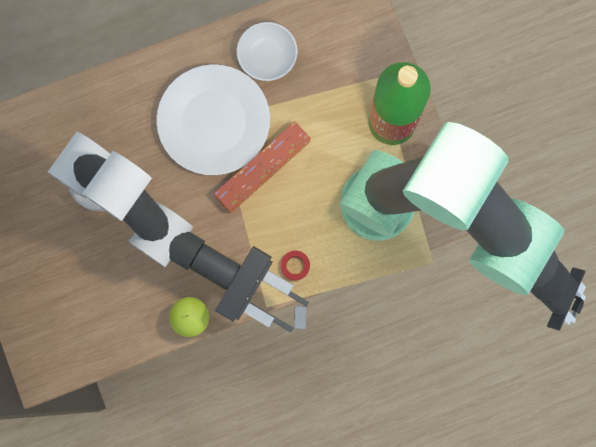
The camera is separated from the bottle at x=399, y=102 by 1.86 meters.
The camera is separated from the plate at x=213, y=119 by 2.11 meters.
The camera is separated from the point at x=19, y=314 by 2.07 meters.
The camera is separated from the bowl at x=266, y=51 by 2.13 meters.
